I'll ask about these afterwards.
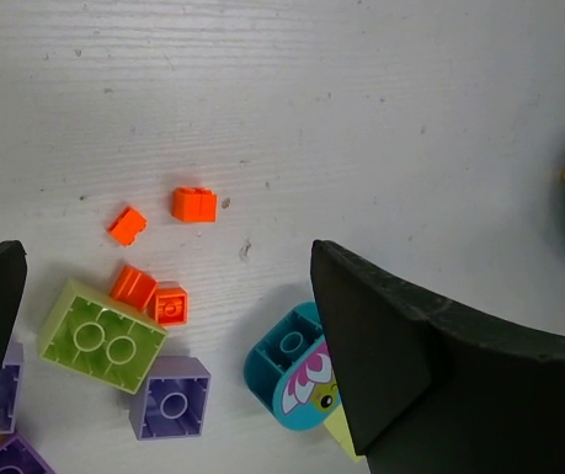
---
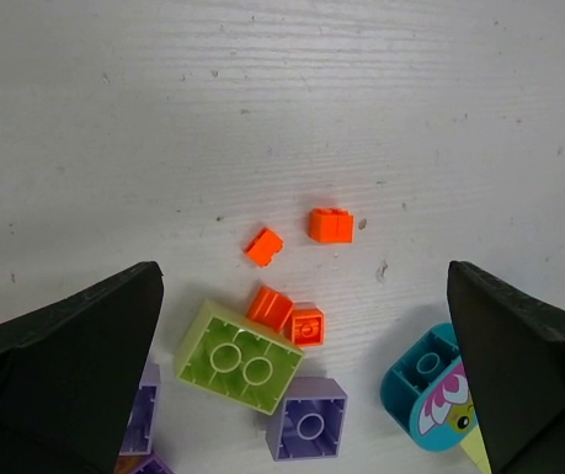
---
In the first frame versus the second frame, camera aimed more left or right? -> Right.
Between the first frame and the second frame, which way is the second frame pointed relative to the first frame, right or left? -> Left.
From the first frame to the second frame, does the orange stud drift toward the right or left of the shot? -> Right.
